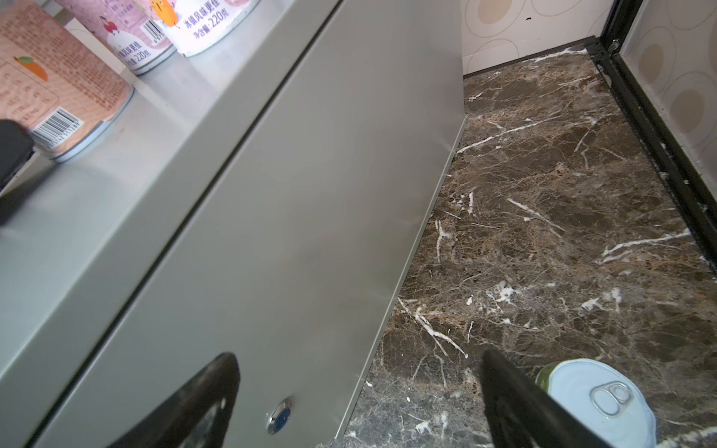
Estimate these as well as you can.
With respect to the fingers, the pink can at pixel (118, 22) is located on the left.
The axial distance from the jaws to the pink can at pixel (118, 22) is 15.1 centimeters.
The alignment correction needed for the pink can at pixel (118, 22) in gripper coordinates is 16.2 centimeters to the left and 12.4 centimeters up.
